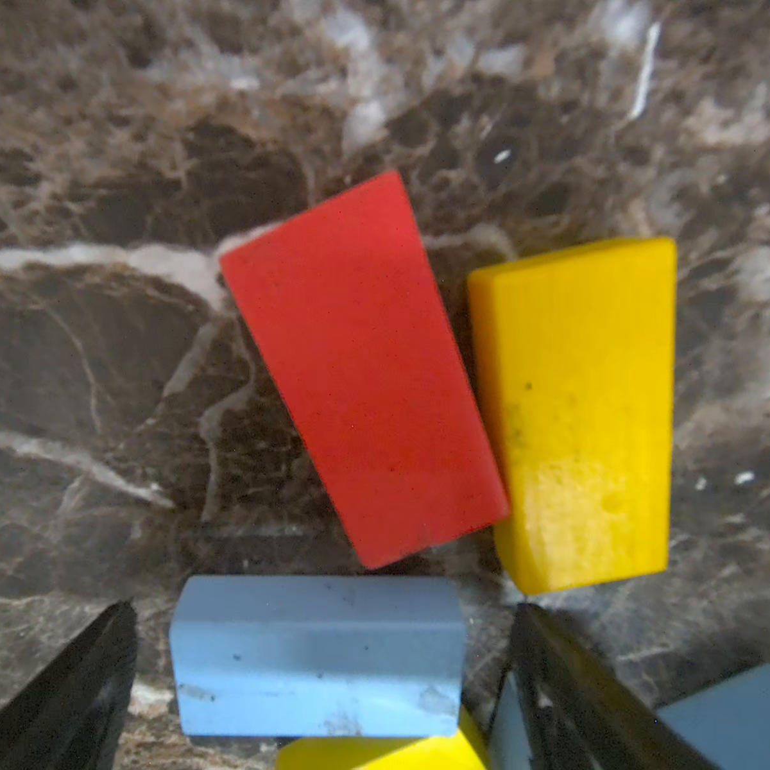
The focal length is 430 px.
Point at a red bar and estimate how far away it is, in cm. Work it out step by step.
Pixel: (361, 367)
Edges: (288, 411), (455, 341)
Apparent span = √((455 − 288)² + (411 − 341)²) = 181 px
Real span ≈ 2.9 cm
Depth = focal length × real span / apparent span = 430 × 2.9 / 181 = 6.9 cm
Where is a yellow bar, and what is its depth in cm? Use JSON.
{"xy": [577, 414], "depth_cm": 7.3}
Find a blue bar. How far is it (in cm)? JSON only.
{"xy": [315, 656], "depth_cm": 8.8}
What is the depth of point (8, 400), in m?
0.09
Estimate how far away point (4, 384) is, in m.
0.09
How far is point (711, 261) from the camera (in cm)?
8.0
